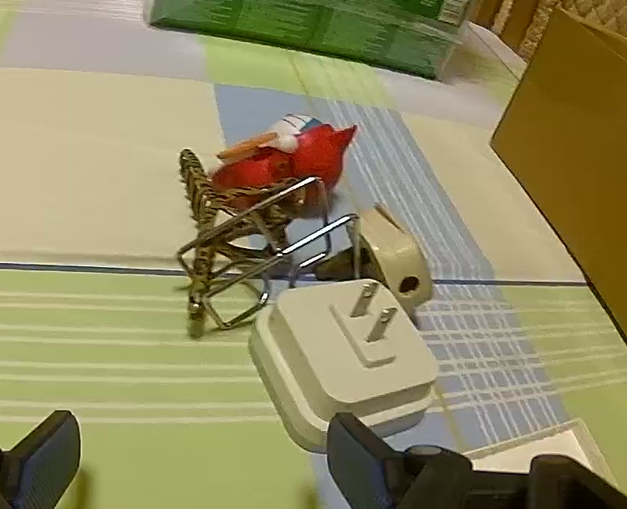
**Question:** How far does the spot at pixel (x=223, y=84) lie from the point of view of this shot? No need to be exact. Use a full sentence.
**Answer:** The distance from the camera to the spot at pixel (x=223, y=84) is 39 centimetres.

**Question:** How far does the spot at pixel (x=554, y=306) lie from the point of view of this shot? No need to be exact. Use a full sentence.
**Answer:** The distance from the camera to the spot at pixel (x=554, y=306) is 34 centimetres.

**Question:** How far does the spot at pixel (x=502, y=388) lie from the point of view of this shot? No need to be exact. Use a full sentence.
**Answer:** The distance from the camera to the spot at pixel (x=502, y=388) is 27 centimetres.

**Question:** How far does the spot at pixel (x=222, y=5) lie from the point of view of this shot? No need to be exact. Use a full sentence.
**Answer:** The distance from the camera to the spot at pixel (x=222, y=5) is 42 centimetres.

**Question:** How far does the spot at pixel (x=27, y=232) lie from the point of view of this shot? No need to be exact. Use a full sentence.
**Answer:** The distance from the camera to the spot at pixel (x=27, y=232) is 24 centimetres.

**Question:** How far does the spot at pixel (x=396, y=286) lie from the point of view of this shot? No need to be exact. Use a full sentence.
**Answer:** The distance from the camera to the spot at pixel (x=396, y=286) is 25 centimetres.

